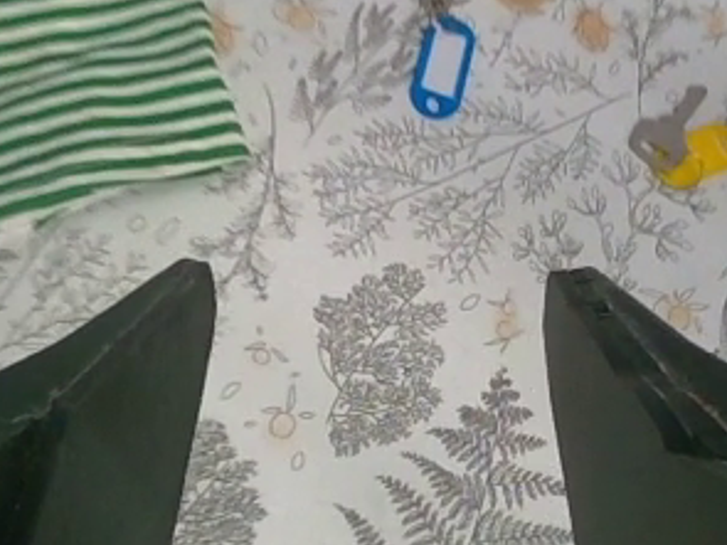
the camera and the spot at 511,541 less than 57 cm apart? Yes
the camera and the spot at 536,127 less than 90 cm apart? Yes
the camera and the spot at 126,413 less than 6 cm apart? No
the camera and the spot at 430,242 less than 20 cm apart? No
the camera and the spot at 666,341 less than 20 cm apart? Yes
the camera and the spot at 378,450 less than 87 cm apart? Yes
